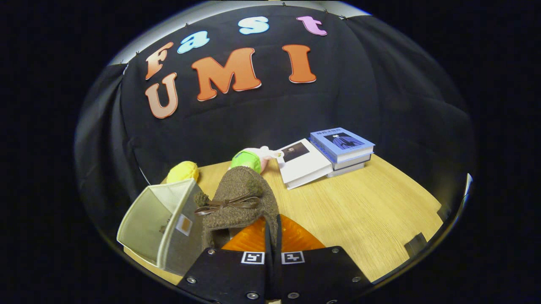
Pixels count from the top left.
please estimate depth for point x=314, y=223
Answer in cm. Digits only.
28.8
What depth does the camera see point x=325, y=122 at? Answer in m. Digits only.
0.757
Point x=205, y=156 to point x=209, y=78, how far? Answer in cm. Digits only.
52.4
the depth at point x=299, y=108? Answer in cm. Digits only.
70.3
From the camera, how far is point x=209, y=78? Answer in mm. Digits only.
556
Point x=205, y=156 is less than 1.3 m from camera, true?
Yes.
